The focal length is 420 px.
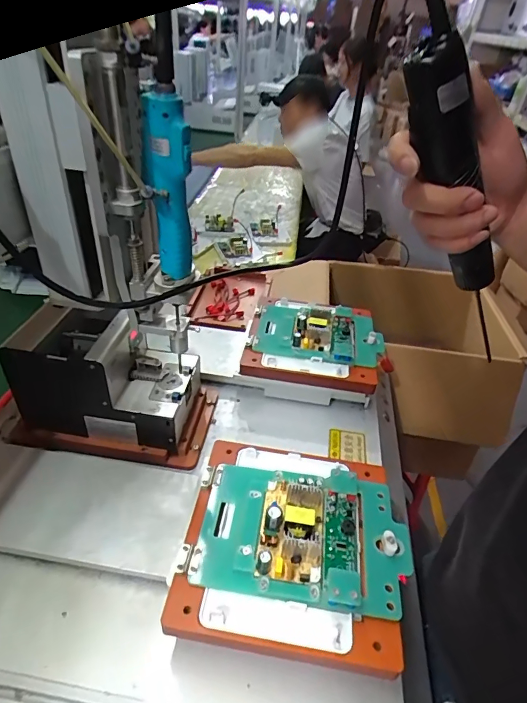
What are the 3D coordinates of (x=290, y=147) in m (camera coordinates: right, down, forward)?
(0.101, -0.765, 1.590)

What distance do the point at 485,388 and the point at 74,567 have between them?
0.84 meters

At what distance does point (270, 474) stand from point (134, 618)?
7.49 inches

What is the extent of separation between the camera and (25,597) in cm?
41.5

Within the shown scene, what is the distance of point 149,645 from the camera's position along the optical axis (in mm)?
394

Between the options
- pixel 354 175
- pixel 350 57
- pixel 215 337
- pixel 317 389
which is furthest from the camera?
pixel 350 57

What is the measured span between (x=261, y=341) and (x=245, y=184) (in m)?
1.37

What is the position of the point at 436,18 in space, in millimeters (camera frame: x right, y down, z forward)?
(105, -202, 258)

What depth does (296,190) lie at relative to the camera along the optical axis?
183.1 cm

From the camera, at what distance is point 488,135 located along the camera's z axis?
309 mm

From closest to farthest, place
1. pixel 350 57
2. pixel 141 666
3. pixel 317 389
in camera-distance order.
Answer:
pixel 141 666, pixel 317 389, pixel 350 57

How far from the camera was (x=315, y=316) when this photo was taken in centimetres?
68.7

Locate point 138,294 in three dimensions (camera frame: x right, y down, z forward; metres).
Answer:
(-0.132, -0.061, 0.448)

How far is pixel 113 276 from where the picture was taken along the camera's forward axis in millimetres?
441

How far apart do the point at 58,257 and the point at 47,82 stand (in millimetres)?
163

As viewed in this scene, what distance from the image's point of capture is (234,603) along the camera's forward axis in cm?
36.9

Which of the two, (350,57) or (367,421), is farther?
(350,57)

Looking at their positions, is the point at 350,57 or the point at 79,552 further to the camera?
the point at 350,57

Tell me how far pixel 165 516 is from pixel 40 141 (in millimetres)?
383

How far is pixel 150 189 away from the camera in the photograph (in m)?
0.39

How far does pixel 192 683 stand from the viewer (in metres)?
0.37

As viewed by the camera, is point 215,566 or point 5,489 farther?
point 5,489

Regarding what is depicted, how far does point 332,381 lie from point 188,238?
29.9 cm
